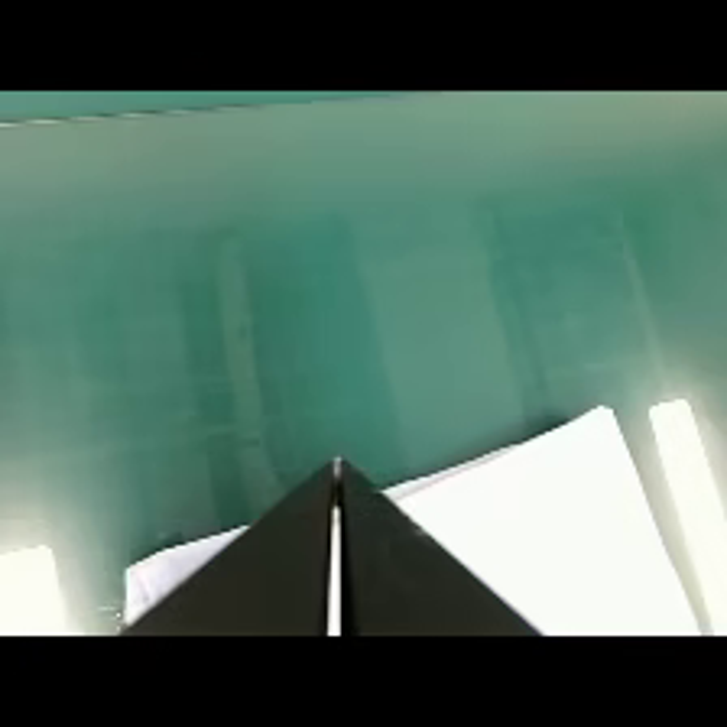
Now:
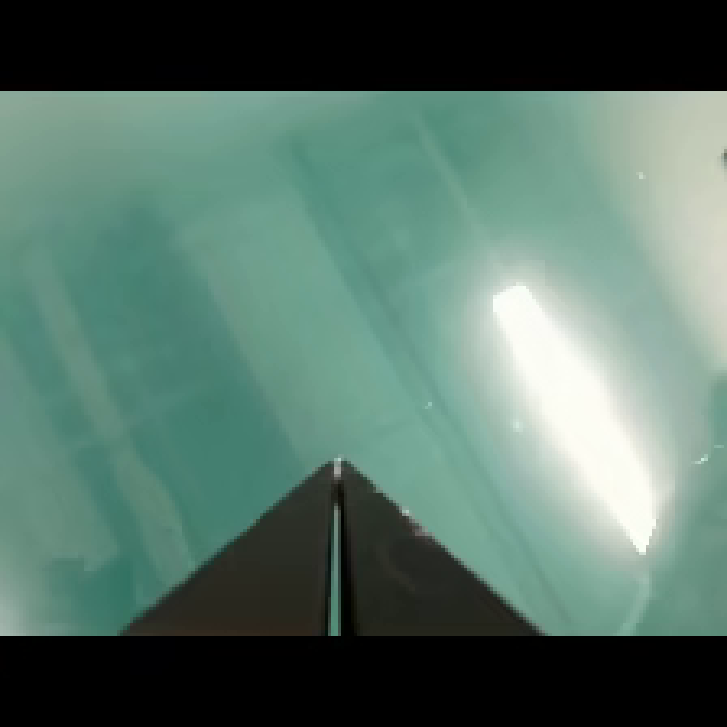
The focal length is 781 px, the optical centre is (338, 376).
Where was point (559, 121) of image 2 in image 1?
out of view
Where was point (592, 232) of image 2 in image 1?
out of view
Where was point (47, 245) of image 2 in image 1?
[395, 261]
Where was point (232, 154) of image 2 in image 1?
[562, 218]
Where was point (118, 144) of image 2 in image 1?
[469, 189]
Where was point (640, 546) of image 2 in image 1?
out of view
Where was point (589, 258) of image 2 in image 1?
out of view
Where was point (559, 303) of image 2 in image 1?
out of view
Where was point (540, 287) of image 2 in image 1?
out of view
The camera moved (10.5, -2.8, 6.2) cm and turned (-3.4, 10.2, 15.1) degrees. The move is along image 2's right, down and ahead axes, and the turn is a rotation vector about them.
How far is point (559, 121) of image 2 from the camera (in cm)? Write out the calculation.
Match in image 1: out of view, so can't triangulate
Depth by eye ≈ 70.9 cm
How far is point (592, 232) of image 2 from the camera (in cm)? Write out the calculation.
Match in image 1: out of view, so can't triangulate
Depth by eye ≈ 67.6 cm
